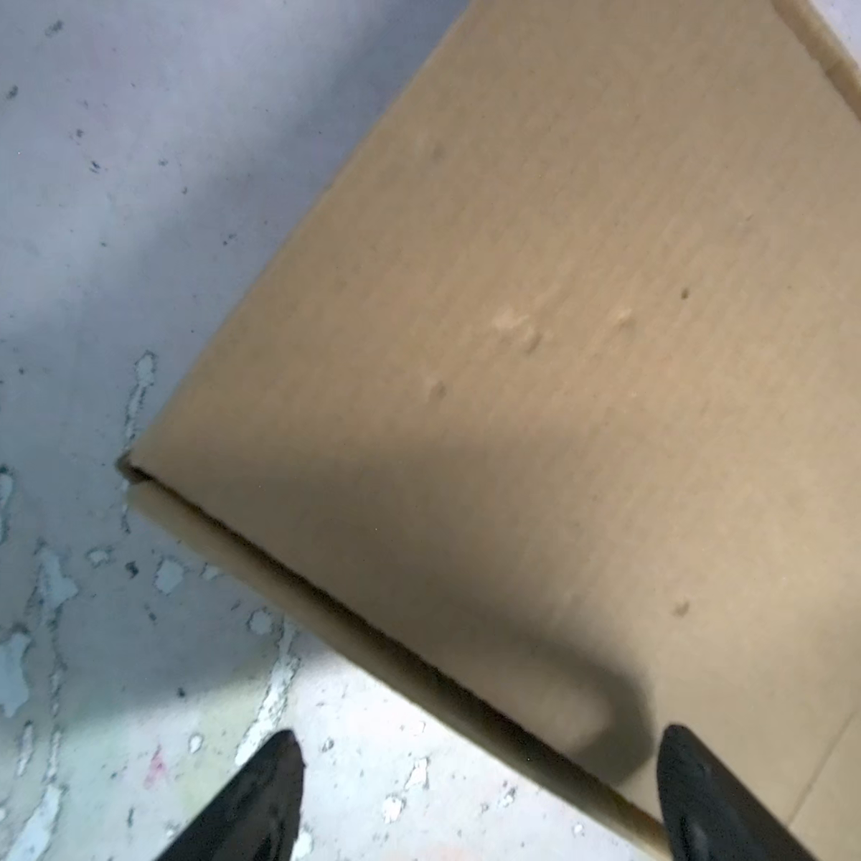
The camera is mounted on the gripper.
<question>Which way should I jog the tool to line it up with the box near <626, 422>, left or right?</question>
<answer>right</answer>
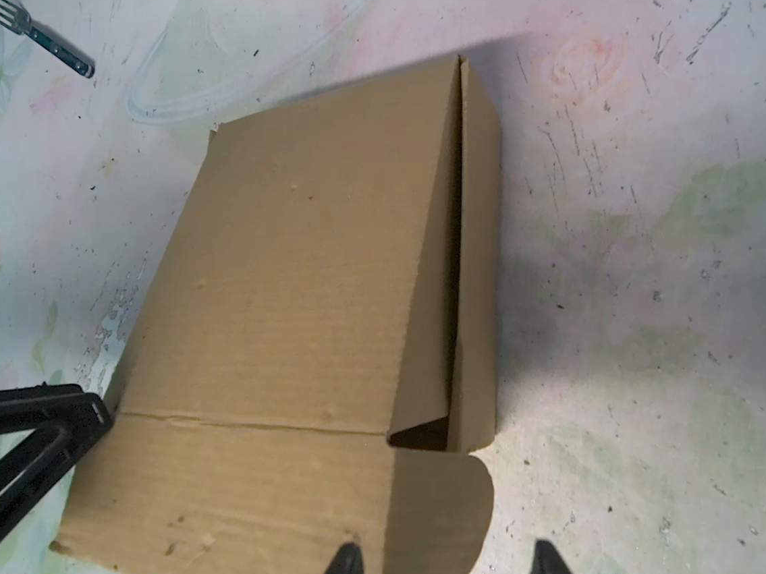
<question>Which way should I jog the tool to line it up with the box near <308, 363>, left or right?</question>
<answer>left</answer>
